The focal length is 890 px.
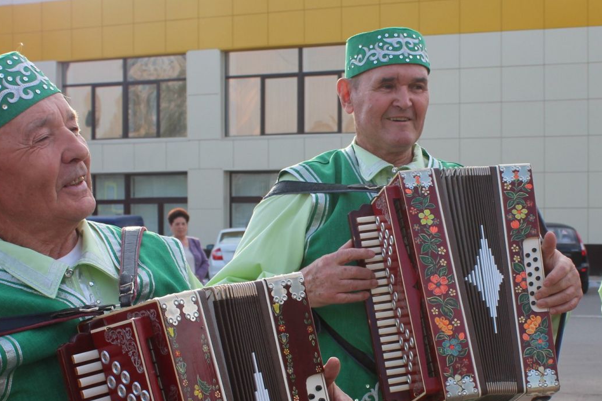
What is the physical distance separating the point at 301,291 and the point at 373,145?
1070 mm

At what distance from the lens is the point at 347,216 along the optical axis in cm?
275

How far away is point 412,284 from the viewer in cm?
250

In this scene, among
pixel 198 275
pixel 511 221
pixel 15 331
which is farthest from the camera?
pixel 198 275

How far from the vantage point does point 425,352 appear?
2472 millimetres

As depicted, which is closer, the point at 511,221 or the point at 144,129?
the point at 511,221

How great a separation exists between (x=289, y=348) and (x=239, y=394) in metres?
0.15

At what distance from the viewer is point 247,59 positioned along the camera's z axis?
2333 cm

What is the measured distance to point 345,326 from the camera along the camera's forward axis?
2.69 metres

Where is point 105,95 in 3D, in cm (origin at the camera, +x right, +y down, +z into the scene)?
(-523, -281, 2461)

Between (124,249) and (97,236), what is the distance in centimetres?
10

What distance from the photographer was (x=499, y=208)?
2578 millimetres

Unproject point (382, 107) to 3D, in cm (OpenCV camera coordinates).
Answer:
(26, -30, 290)

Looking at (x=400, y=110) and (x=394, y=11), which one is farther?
(x=394, y=11)

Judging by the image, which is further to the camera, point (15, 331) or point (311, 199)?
point (311, 199)

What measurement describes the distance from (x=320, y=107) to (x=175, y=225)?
39.1ft

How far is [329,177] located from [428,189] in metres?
0.45

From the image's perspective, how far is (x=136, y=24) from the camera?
23999 mm

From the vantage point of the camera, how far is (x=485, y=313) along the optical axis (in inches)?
99.1

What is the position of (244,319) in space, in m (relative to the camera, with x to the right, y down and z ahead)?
(-0.12, 0.25, 1.90)

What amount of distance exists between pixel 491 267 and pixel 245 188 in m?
20.9

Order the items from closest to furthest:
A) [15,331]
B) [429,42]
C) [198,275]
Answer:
[15,331] < [198,275] < [429,42]

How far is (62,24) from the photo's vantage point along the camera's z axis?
24.8 metres
